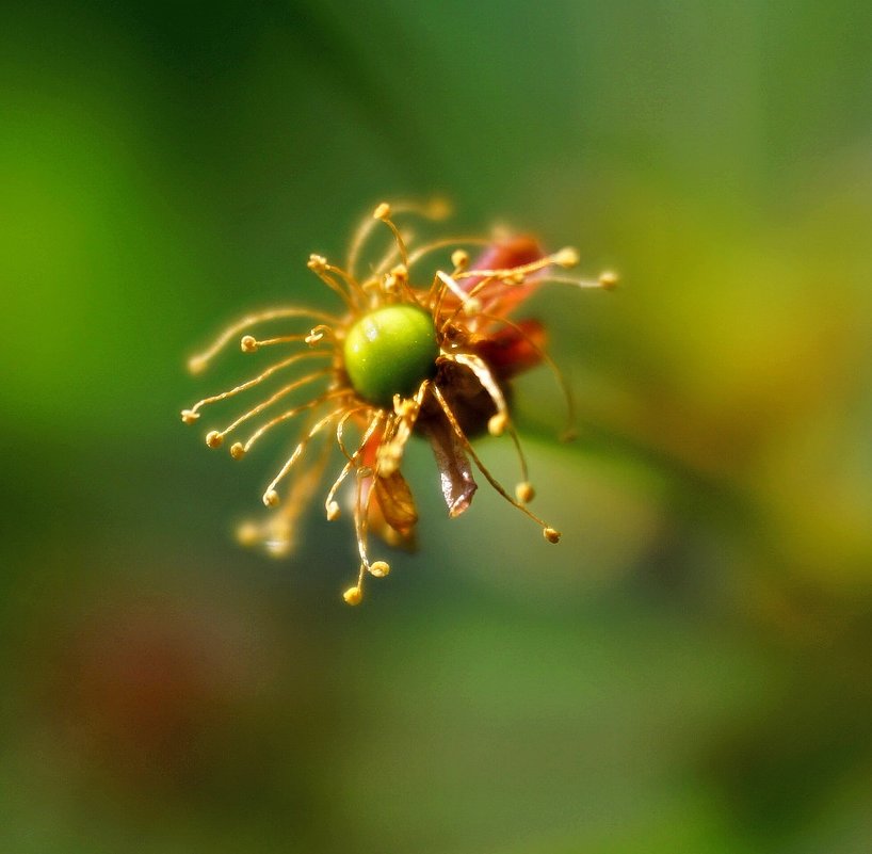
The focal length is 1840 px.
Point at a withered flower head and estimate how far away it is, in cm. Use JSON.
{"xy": [396, 380], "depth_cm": 7.9}
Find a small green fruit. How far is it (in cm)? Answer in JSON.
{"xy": [390, 353], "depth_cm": 7.9}
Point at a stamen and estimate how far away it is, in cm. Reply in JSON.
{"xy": [485, 471], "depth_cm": 8.0}
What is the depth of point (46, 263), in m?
0.109
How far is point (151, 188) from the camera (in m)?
0.110
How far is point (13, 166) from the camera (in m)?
0.106
